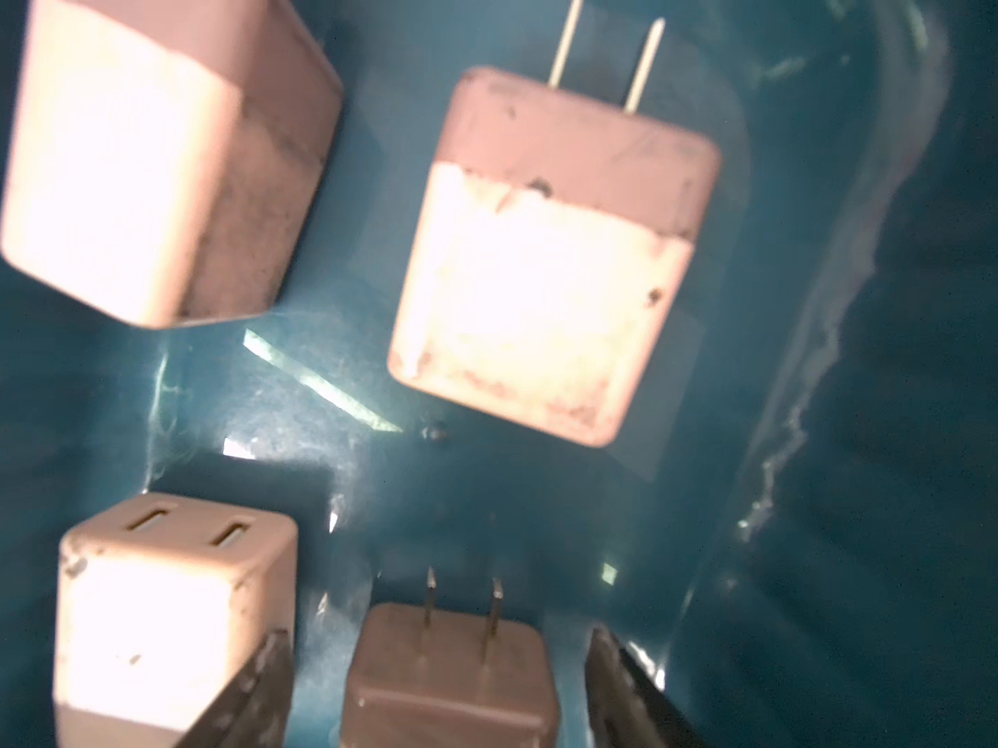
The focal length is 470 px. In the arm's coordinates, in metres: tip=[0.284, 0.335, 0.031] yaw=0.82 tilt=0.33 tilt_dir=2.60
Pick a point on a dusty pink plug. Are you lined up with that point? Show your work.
Dusty pink plug: at (447, 690)
Where the gripper would land: (446, 673)
Gap right in the picture ≈ 0.001 m
Gap up in the picture ≈ 0.002 m
Picture right, in the arm's axes = (cos(yaw), sin(yaw)) = (cos(0.82), sin(0.82)) = (0.682, 0.731)
Picture up, in the arm's axes = (-sin(yaw), cos(yaw)) = (-0.731, 0.682)
Move = gap right × picture right + gap up × picture up = 0.001 × (0.682, 0.731) + 0.002 × (-0.731, 0.682) = (-0.001, 0.002) m
New position = tip + move = (0.284, 0.335) + (-0.001, 0.002) = (0.283, 0.337) m
Length of the move = √((-0.001)² + 0.002²) = 0.002 m
Lined up (within 0.02 m)? 0.002 < 0.02, so yes
